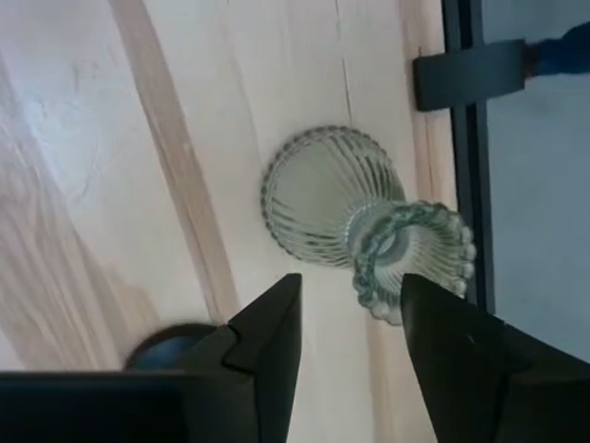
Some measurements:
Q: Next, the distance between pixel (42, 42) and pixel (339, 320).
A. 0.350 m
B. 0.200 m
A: B. 0.200 m
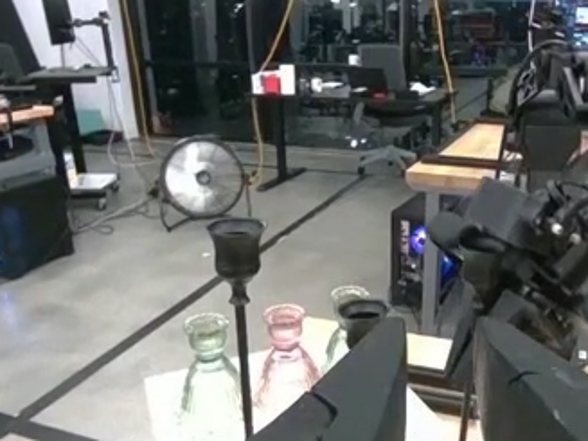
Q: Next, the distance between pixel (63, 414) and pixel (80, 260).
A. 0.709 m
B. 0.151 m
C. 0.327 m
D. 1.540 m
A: D. 1.540 m
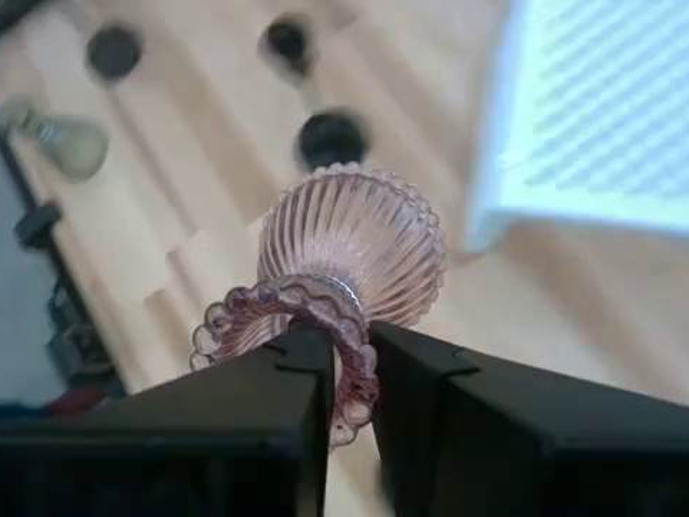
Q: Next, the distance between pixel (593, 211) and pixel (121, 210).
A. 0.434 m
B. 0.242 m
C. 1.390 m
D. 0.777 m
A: A. 0.434 m
